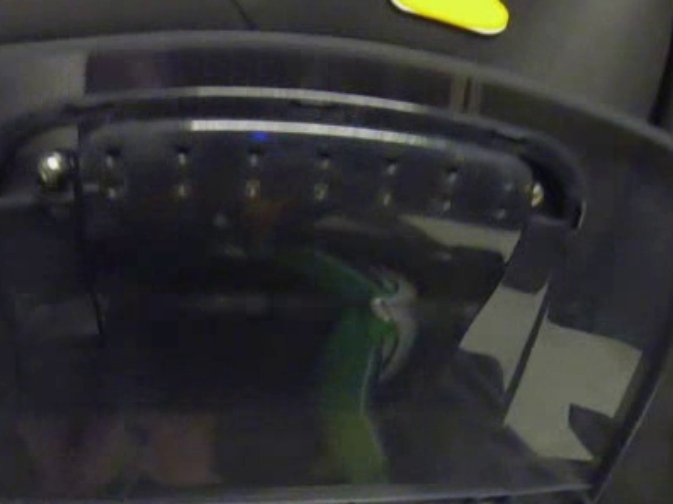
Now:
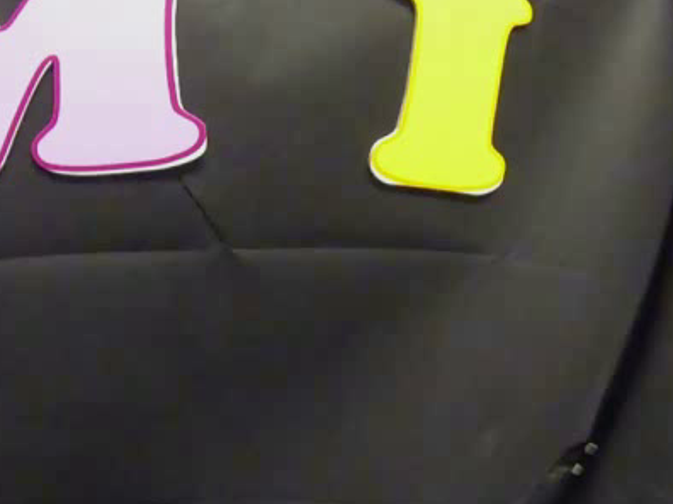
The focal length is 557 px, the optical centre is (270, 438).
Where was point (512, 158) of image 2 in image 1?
[514, 11]
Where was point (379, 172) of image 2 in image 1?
[397, 0]
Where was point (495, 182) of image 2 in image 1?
[499, 26]
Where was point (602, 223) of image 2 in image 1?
[598, 77]
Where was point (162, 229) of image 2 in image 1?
[201, 24]
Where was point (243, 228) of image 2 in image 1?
[274, 29]
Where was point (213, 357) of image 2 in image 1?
hidden
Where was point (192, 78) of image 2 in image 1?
out of view
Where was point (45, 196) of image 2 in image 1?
out of view
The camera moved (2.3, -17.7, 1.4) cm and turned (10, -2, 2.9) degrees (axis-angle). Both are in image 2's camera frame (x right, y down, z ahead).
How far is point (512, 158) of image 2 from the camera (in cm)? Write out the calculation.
Match in image 1: (514, 11)
Lens distortion: too large to triangulate
Estimated depth ≈ 47.8 cm
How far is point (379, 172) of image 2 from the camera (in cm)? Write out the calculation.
Match in image 1: (397, 0)
Lens distortion: too large to triangulate
Estimated depth ≈ 47.0 cm
